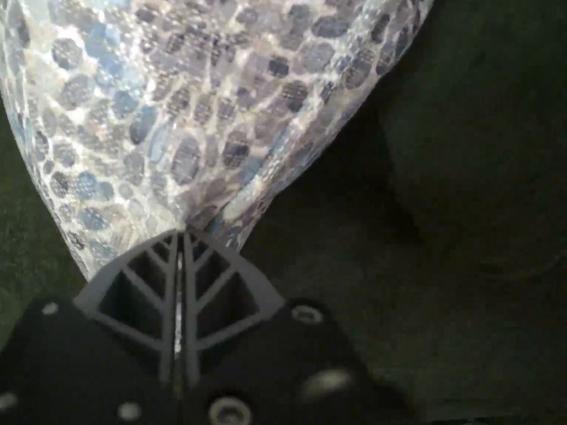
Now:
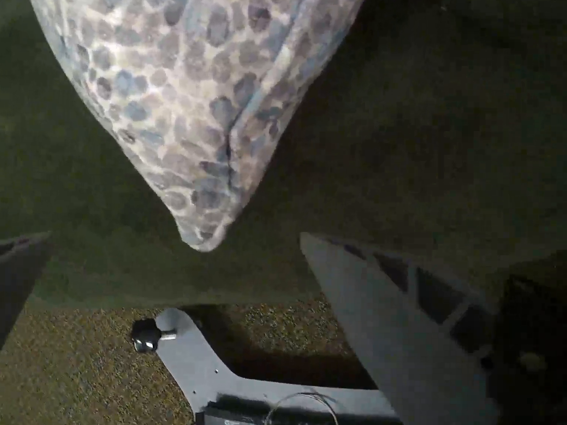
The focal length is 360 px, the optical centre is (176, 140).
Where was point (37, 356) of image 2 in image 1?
out of view
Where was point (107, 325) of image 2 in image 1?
hidden
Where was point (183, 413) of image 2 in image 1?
out of view
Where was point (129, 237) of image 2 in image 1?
hidden
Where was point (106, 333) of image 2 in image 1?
hidden
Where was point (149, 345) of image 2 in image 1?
hidden
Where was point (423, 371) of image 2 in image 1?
on the gripper
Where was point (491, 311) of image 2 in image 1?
on the gripper
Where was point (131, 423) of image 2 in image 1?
out of view
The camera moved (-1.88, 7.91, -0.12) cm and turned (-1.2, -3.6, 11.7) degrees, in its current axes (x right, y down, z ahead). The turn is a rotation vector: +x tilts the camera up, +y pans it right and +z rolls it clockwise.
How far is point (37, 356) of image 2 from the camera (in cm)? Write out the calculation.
Match in image 1: out of view, so can't triangulate
Estimated depth ≈ 92.1 cm
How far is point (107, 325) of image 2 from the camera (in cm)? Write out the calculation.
Match in image 1: hidden, so can't triangulate
Estimated depth ≈ 85.7 cm
